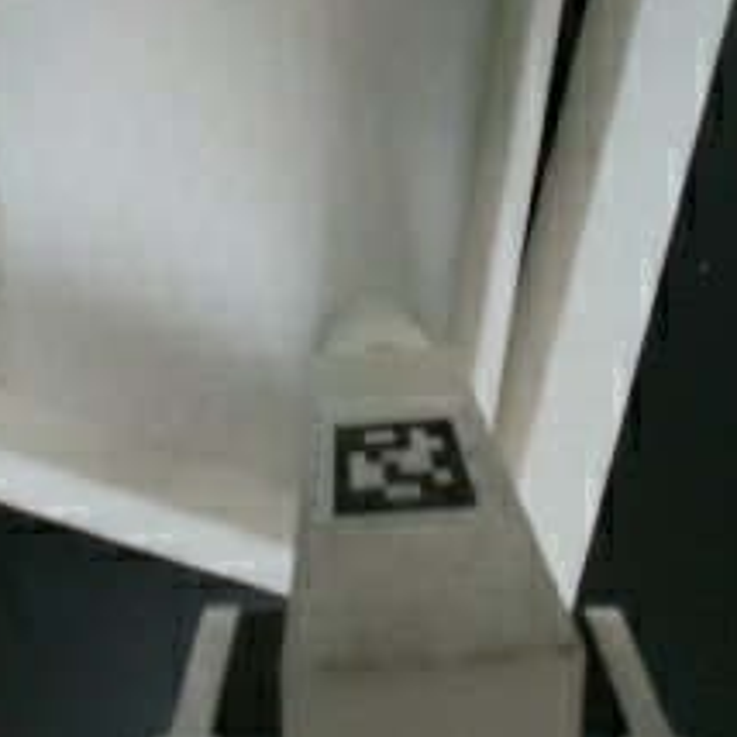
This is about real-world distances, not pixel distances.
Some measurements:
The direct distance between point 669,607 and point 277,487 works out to 12.3 cm.
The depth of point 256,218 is 14.5 cm.
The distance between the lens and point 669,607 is 17.1 cm.
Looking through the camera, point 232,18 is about 13.9 cm away.
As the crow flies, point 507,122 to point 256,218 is 6.6 cm.
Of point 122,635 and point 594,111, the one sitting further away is point 122,635.
